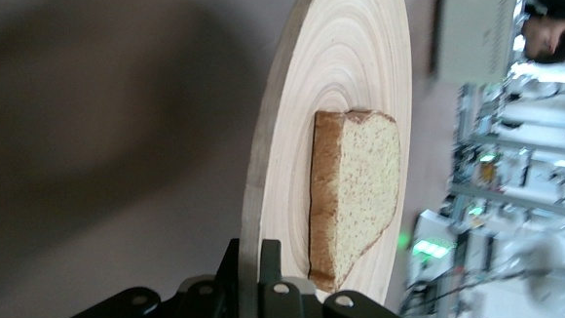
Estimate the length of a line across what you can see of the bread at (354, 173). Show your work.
Physical span ≈ 10.5 cm
Edge pixels: (352, 268), (356, 110)
Span in the image = sqrt((356 - 352)^2 + (268 - 110)^2) = 158 px
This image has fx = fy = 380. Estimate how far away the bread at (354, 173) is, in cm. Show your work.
Distance = focal length * physical span / span in the image = 380 * 10.5 / 158 = 25.3 cm
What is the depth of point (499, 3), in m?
0.811
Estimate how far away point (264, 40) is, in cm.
33.0
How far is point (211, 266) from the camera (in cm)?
31.1
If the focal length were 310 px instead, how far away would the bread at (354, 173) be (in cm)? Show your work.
Distance = focal length * physical span / span in the image = 310 * 10.5 / 158 = 20.6 cm
